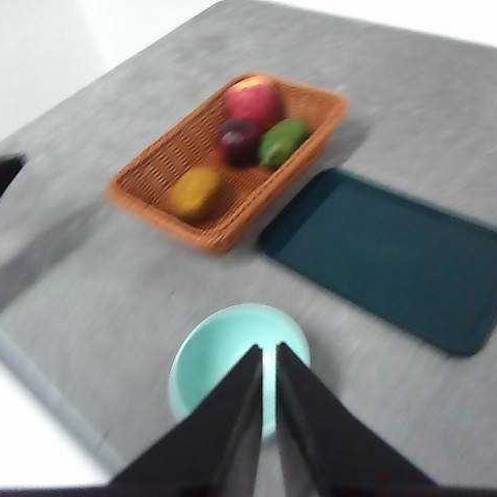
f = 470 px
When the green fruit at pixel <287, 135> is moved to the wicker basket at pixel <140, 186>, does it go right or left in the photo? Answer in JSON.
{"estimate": "left"}
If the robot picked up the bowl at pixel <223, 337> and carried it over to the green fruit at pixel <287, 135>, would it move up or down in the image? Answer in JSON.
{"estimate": "up"}
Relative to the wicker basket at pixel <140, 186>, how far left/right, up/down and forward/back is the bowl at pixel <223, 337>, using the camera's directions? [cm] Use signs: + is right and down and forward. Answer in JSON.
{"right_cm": 12.1, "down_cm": 16.3, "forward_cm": -15.7}
